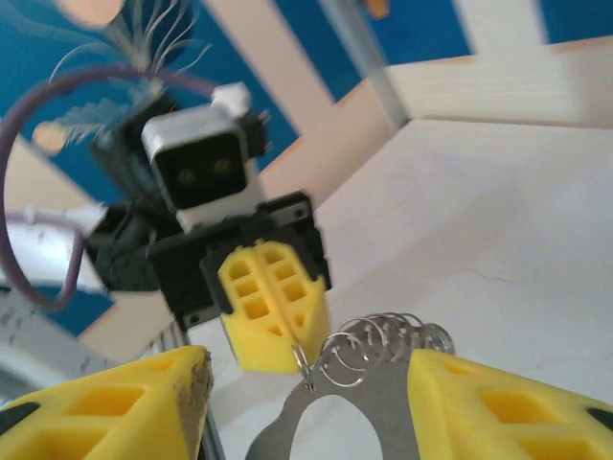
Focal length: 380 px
the spot at pixel (412,62) observed depth:
30.8 inches
range offset the spot at pixel (122,216) behind the spot at pixel (414,387):
8.5 inches
the spot at pixel (474,247) observed depth:
20.5 inches
the spot at pixel (562,210) or the spot at pixel (481,197) in front:
The spot at pixel (562,210)
camera range to the spot at pixel (487,24):
23.0 inches
estimated 3D distance, the spot at pixel (414,387) to the spot at pixel (487,24):
26.2 inches
